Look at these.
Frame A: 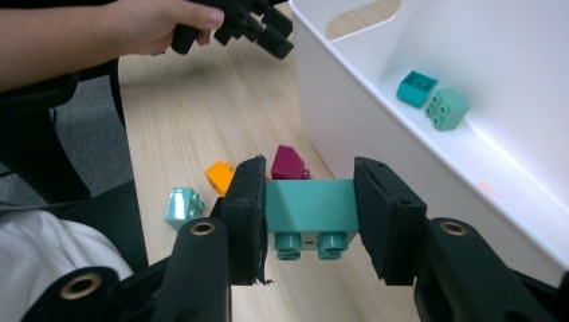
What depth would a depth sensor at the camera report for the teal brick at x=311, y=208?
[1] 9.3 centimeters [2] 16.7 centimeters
1

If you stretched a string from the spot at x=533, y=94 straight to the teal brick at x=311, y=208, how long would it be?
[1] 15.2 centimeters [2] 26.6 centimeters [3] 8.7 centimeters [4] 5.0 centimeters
2

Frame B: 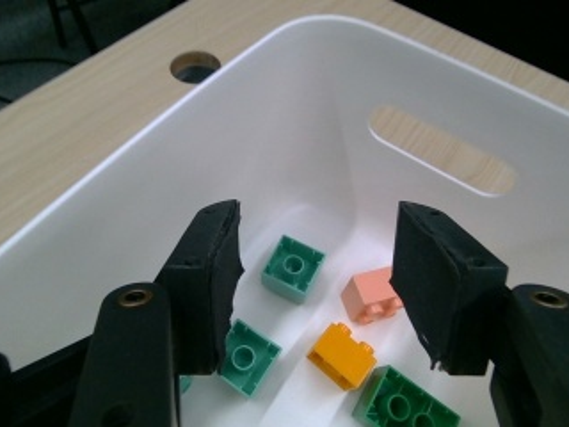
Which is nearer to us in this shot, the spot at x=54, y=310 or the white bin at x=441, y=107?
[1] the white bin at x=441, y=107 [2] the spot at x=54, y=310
2

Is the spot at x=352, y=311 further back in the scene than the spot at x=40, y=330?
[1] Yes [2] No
1

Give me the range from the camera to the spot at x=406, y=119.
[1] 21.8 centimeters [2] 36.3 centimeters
2

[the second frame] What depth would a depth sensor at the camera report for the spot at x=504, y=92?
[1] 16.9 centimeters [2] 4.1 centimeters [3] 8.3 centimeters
1

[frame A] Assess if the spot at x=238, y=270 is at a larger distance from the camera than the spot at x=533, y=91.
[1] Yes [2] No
2

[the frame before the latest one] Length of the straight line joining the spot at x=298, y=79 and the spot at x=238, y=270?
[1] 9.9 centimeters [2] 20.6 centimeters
2

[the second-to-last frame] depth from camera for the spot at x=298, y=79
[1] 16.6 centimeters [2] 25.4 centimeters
2

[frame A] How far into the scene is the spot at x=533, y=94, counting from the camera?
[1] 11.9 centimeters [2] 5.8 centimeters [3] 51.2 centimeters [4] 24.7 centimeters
4

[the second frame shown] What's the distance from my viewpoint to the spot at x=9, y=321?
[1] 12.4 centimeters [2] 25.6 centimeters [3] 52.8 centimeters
1

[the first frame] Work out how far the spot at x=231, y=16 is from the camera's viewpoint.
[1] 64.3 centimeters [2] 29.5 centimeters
2

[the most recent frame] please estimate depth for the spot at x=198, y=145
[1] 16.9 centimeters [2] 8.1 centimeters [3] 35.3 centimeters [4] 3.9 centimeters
1

